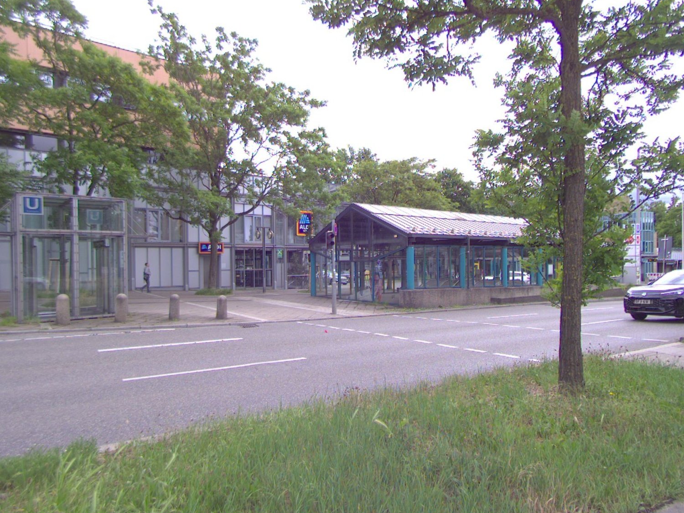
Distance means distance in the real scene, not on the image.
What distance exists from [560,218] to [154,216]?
2756 centimetres

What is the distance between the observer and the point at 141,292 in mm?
22644

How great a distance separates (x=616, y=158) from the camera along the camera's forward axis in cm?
493

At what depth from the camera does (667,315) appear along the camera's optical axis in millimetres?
14485

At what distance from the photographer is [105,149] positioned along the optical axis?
50.0 ft

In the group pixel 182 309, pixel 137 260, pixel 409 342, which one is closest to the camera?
pixel 409 342

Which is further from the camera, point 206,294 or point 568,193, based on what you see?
point 206,294

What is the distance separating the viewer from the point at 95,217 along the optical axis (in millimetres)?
15511

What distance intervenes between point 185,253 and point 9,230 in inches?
655

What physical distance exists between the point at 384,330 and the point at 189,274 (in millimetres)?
21329

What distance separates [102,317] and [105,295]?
1.52 m

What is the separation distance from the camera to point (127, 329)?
1143 cm

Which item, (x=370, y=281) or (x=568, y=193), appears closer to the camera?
(x=568, y=193)

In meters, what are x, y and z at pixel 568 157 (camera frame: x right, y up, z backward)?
(2.13, 0.89, -4.33)

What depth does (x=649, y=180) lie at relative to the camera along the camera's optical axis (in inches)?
173

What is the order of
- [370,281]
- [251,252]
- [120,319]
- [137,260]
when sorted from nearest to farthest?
1. [120,319]
2. [370,281]
3. [137,260]
4. [251,252]

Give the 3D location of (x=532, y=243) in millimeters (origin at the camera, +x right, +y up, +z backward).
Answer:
(2043, 134, -4903)

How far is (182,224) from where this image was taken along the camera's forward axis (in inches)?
1142

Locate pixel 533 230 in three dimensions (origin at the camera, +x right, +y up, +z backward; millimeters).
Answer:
(2031, 258, -4857)

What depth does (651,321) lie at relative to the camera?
12768 millimetres

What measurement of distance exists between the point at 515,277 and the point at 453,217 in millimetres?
4826

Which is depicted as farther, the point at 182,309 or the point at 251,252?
the point at 251,252

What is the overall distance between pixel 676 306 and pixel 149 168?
2690 centimetres
